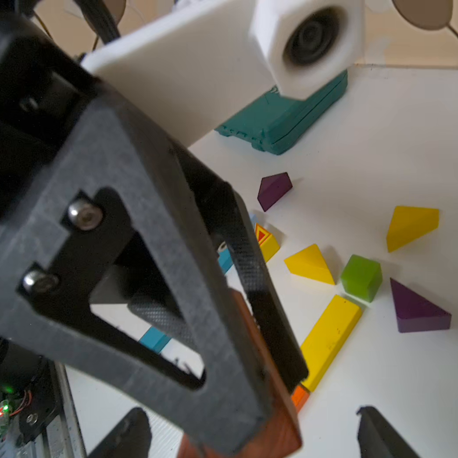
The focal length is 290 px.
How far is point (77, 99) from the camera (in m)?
0.081
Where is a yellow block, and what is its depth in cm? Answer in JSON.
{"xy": [334, 326], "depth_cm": 29.7}
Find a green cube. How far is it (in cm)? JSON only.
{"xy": [363, 273], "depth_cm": 29.7}
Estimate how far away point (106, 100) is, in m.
0.069
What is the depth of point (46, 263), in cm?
7.6
